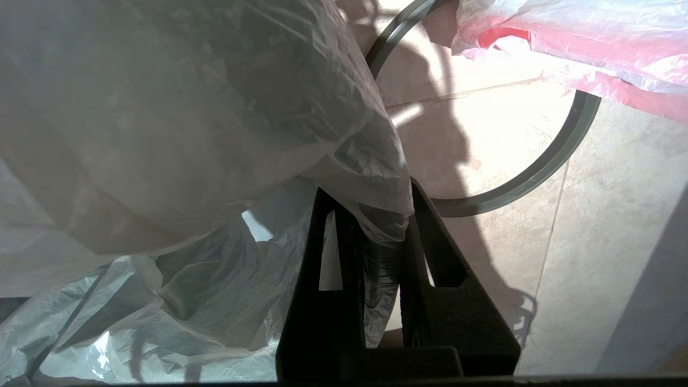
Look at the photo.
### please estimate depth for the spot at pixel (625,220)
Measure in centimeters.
About 47.5 centimeters.

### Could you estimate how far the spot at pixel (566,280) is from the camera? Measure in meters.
I'd estimate 0.535 meters.

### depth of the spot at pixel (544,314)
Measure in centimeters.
I'd say 58.2 centimeters.

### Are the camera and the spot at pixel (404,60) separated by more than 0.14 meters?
Yes.

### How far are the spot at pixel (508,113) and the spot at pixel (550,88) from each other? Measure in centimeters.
Straight line: 4.5 centimeters.

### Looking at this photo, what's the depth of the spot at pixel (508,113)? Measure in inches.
Estimated at 14.0 inches.

